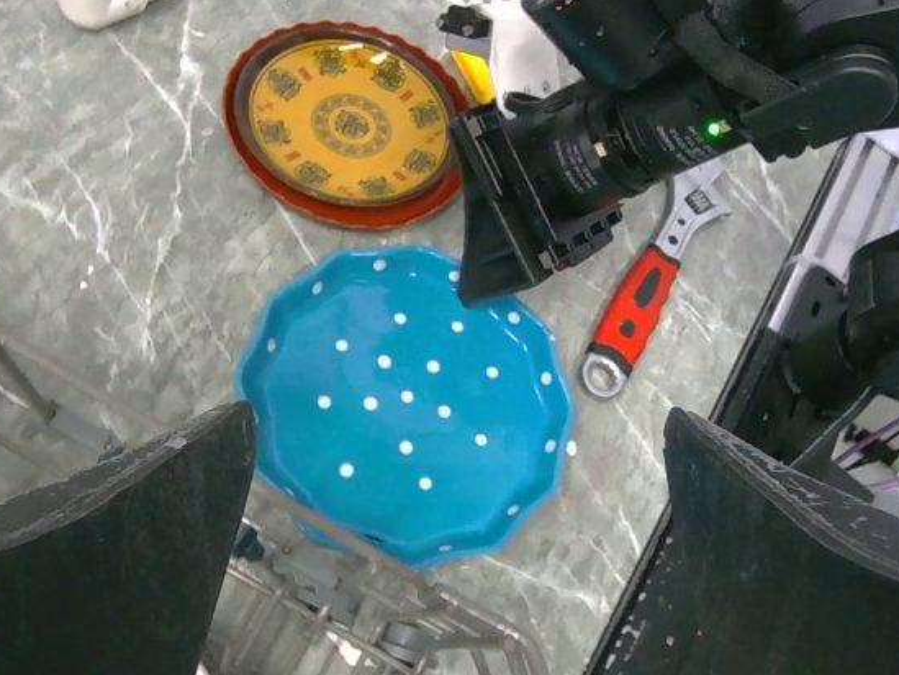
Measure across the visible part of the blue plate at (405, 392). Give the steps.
Actual size ≈ 19.5 cm
Edge pixels: (266, 313), (554, 489)
Size in the image = sqrt((554 - 266)^2 + (489 - 313)^2) = 338 px
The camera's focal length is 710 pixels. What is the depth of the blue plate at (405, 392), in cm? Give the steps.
Distance = focal length * actual size / size in the image = 710 * 19.5 / 338 = 41.0 cm
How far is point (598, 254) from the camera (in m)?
0.522
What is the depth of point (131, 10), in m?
0.469
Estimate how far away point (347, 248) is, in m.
0.463
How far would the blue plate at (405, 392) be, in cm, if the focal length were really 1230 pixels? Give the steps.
Distance = focal length * actual size / size in the image = 1230 * 19.5 / 338 = 71.0 cm
